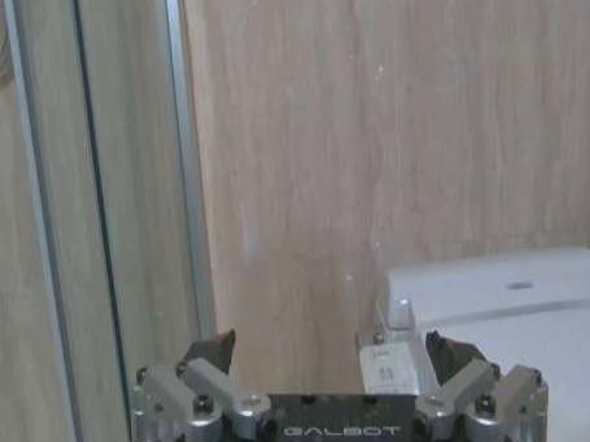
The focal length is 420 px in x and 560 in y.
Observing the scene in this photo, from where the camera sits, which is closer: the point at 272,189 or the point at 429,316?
the point at 429,316

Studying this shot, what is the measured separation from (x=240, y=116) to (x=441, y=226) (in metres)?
0.483

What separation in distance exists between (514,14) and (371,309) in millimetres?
574

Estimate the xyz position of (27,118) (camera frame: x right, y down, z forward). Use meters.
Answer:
(-0.362, -0.104, 0.587)

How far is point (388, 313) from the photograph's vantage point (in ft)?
2.631

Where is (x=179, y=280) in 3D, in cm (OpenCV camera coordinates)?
(-24.2, 9.5, 90.3)

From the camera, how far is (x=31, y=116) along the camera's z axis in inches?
23.57

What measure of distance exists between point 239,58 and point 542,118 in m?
0.674

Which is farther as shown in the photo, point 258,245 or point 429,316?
point 258,245

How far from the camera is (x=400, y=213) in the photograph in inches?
36.63

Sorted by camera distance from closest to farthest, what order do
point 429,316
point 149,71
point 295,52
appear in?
1. point 429,316
2. point 149,71
3. point 295,52

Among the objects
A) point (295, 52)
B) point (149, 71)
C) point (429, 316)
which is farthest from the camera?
point (295, 52)

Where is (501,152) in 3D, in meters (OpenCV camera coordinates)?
(0.457, -0.114, 0.907)

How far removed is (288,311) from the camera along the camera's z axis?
963mm

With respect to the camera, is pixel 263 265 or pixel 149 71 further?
pixel 263 265

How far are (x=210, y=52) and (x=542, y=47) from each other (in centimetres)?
72.2

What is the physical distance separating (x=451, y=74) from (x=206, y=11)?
54.1 centimetres

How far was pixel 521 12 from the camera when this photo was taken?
0.875m

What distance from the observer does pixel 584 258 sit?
2.432ft

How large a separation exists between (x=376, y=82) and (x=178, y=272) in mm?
522

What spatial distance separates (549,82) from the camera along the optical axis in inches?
34.92

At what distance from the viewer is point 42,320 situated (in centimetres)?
98.2

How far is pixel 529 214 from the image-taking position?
36.28 inches
